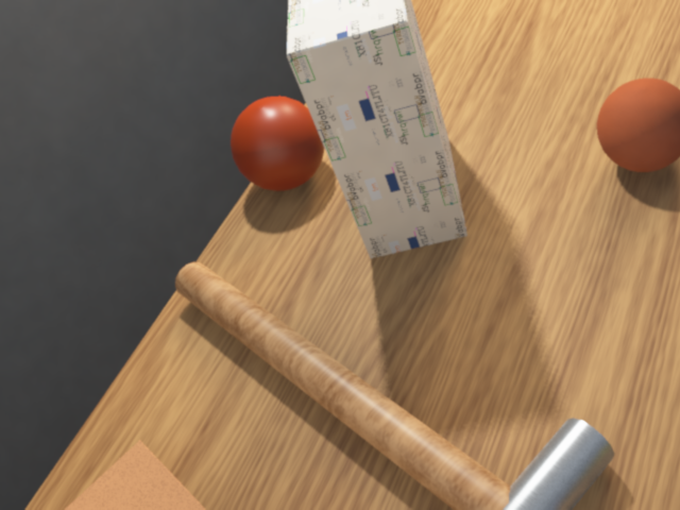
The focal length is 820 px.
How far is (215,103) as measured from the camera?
847 mm

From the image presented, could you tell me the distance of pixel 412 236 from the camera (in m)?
0.518

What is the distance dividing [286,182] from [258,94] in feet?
1.180

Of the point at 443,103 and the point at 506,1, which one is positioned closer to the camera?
the point at 443,103

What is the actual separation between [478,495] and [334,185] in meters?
0.280

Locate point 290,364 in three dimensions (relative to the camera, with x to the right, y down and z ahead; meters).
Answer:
(-0.028, 0.061, 0.463)

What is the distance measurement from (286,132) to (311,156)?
26 mm

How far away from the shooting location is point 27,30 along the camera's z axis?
645mm

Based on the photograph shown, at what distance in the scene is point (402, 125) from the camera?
45.7 cm

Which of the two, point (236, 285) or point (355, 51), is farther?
point (236, 285)

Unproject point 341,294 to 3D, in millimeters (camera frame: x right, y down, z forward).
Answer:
(1, 25, 519)

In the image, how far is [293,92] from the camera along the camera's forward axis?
965 millimetres

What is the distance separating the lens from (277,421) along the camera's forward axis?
1.536ft

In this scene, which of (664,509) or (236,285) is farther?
(236,285)

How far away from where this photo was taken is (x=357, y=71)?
0.431m

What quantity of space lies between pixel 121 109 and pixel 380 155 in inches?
13.86

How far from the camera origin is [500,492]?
372 mm
